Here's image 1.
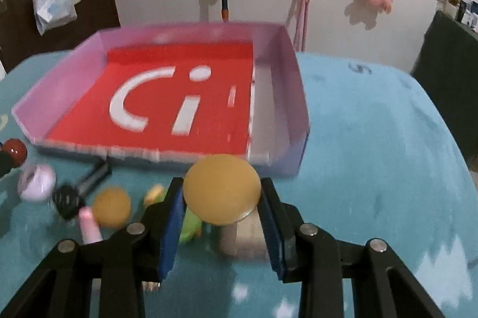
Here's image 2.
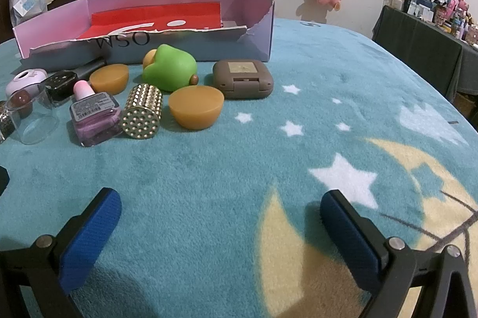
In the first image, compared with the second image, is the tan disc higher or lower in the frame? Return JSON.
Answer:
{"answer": "lower"}
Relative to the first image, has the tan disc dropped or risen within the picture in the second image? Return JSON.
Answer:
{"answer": "risen"}
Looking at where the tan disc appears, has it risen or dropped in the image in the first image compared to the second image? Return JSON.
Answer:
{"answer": "dropped"}
